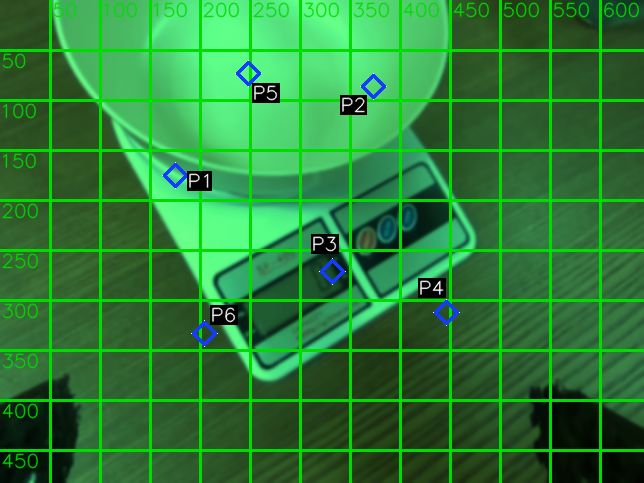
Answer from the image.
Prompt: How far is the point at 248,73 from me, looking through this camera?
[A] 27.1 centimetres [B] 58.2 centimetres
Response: A

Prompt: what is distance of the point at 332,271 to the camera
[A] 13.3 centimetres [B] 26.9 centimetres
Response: B

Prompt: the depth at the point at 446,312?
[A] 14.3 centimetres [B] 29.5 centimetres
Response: B

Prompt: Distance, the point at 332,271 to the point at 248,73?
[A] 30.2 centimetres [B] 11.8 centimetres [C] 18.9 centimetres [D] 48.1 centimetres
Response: B

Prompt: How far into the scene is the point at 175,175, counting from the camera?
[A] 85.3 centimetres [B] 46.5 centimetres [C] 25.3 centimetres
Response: C

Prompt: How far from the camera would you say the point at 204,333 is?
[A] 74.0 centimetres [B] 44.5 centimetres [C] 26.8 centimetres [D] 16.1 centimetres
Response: C

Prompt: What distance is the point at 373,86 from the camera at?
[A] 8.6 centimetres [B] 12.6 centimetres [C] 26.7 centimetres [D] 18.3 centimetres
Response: C

